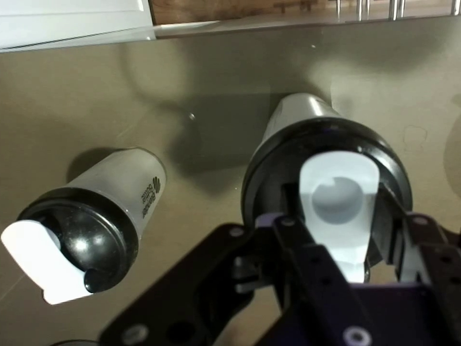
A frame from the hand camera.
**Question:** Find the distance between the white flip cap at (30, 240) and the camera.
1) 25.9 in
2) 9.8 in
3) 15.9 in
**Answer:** 2

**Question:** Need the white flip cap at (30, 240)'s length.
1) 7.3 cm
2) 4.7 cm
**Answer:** 1

